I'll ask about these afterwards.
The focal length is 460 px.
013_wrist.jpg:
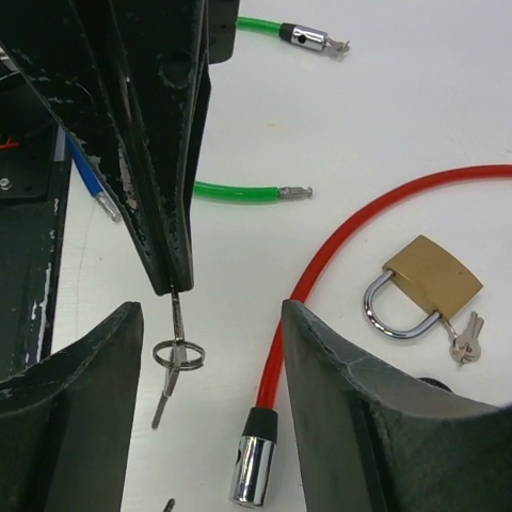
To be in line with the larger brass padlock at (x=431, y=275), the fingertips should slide 7.1 inches to the right.
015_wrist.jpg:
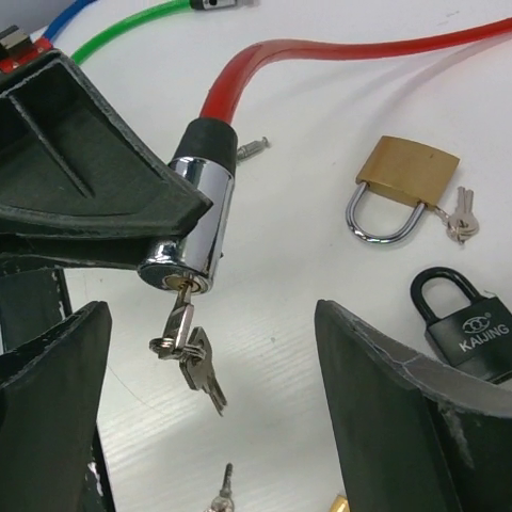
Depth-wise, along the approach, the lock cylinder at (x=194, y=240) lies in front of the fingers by 0.5 inches.
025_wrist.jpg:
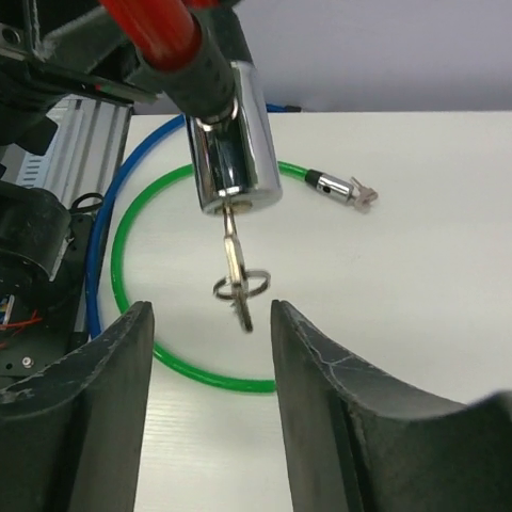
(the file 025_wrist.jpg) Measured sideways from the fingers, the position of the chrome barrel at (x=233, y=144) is 0.2 inches to the right.
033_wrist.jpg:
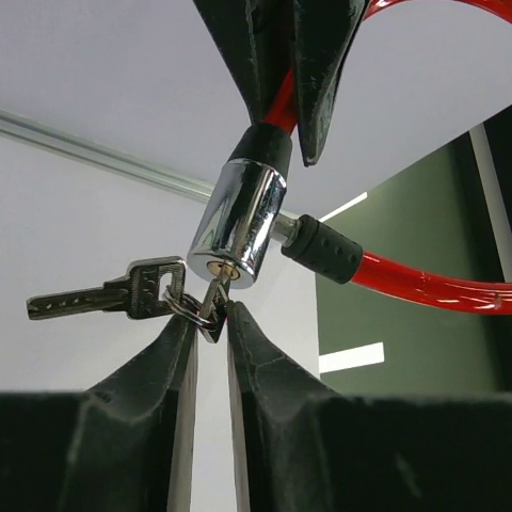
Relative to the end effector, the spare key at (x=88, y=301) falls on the left.
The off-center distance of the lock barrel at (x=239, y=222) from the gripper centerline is 0.4 inches to the right.
